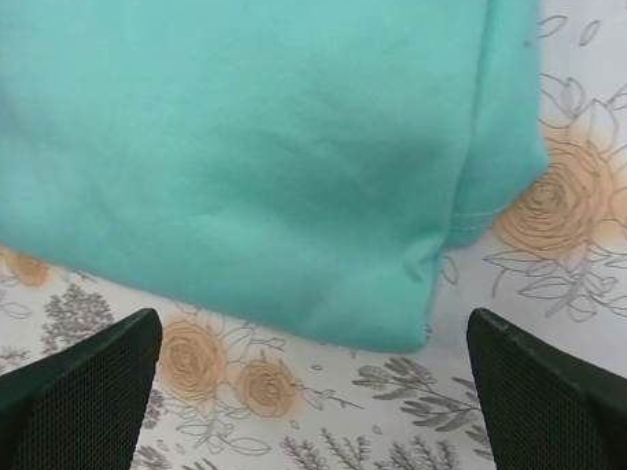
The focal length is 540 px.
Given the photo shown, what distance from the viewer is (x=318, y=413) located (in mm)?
230

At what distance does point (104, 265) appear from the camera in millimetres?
236

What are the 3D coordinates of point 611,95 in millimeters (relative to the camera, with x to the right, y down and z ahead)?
(99, -46, 178)

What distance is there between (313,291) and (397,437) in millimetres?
70

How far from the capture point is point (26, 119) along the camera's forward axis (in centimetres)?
23.0

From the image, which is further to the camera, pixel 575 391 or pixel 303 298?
pixel 303 298

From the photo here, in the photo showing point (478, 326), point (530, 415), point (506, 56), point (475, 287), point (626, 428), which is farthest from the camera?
point (475, 287)

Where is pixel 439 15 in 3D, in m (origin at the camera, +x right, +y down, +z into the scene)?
(0.039, -0.067, 0.167)

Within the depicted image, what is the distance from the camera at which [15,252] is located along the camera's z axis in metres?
0.286

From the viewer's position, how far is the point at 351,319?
0.703 feet

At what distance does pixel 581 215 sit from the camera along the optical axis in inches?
7.29

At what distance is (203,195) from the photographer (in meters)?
0.204

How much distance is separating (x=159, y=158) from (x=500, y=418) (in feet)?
0.482

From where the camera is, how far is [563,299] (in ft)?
0.624

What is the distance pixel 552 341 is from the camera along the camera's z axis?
0.193 m

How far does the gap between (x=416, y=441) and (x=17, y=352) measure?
22.0 centimetres

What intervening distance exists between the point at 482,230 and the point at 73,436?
15.0 centimetres

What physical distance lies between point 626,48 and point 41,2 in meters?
0.220

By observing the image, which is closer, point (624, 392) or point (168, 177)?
point (624, 392)

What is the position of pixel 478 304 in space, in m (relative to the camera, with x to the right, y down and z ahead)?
(0.062, 0.026, 0.201)

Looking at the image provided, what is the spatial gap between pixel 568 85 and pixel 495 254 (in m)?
0.063

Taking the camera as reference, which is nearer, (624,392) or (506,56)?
(624,392)

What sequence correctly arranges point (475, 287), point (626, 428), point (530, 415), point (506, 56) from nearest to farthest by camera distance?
point (626, 428) < point (530, 415) < point (506, 56) < point (475, 287)
